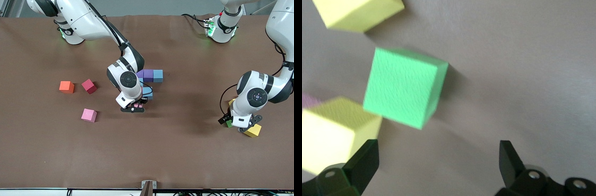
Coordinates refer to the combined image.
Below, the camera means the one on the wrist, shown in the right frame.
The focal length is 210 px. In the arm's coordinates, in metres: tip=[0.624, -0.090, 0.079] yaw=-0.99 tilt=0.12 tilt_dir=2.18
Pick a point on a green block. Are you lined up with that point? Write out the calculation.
Green block: pixel (405, 87)
Going straight down, the gripper lands at: (451, 119)
Offset right in the image ≈ -0.034 m
Offset up in the image ≈ 0.048 m
Image right, in the arm's axes = (cos(yaw), sin(yaw)) = (cos(-0.99), sin(-0.99)) = (0.549, -0.836)
Image up, in the arm's axes = (-sin(yaw), cos(yaw)) = (0.836, 0.549)
Move = offset right × image right + offset up × image up = -0.034 × (0.549, -0.836) + 0.048 × (0.836, 0.549) = (0.021, 0.055) m
Goal = tip + move = (0.624, -0.090) + (0.021, 0.055) = (0.645, -0.035) m
Distance to move = √(0.021² + 0.055²) = 0.059 m
Lined up (within 0.02 m)? 0.059 ≥ 0.02, so no
